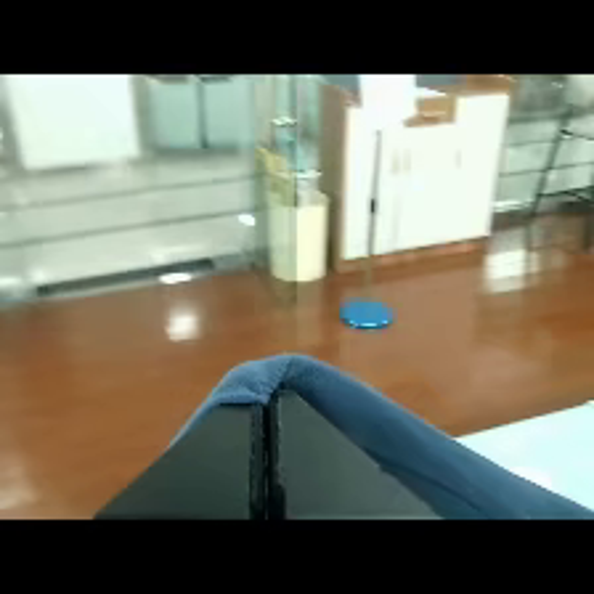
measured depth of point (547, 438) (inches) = 42
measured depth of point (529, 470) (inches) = 40
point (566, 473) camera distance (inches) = 39
